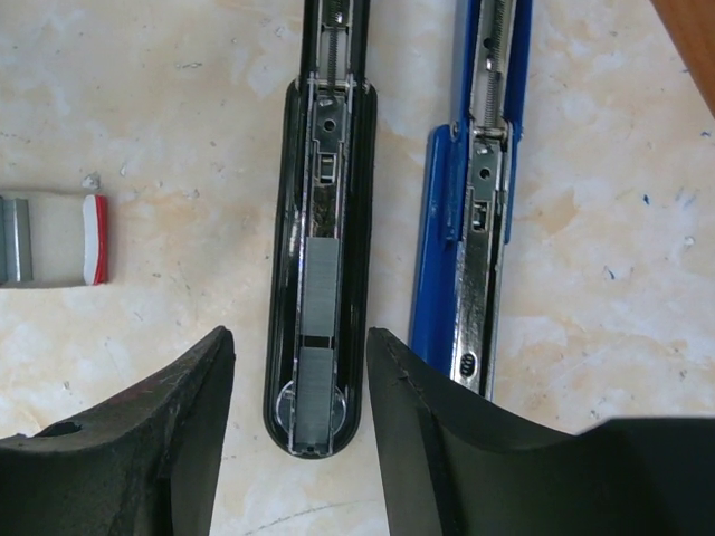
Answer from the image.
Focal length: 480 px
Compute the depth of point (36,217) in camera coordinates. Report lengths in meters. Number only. 0.193
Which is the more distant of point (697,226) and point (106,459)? point (697,226)
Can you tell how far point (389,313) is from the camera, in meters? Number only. 0.208
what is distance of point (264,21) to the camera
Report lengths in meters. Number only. 0.197
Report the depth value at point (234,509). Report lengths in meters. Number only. 0.209
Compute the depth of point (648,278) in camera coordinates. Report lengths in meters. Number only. 0.214
